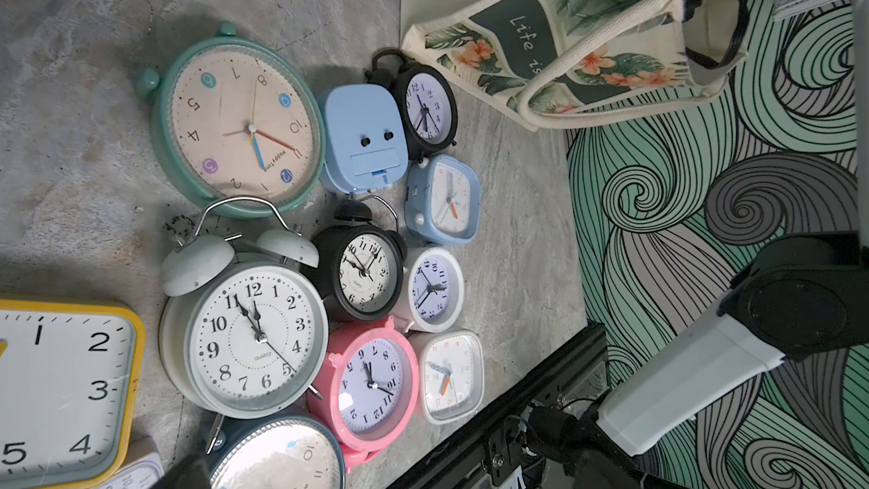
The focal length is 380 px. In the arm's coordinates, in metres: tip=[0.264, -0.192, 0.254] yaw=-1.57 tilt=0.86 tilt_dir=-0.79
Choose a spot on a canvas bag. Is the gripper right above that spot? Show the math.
Canvas bag: pixel (532, 38)
Where the gripper would land: (200, 355)
Offset right in the image ≈ 0.275 m
Offset up in the image ≈ 0.274 m
Image right, in the arm's axes = (cos(yaw), sin(yaw)) = (cos(-1.57), sin(-1.57)) = (0.001, -1.000)
Image up, in the arm's axes = (-sin(yaw), cos(yaw)) = (1.000, 0.001)
Move = offset right × image right + offset up × image up = 0.275 × (0.001, -1.000) + 0.274 × (1.000, 0.001) = (0.274, -0.275) m
New position = tip + move = (0.264, -0.192) + (0.274, -0.275) = (0.538, -0.467) m
Distance to move = √(0.274² + (-0.275)²) = 0.388 m
Lined up (within 0.02 m)? 0.388 ≥ 0.02, so no
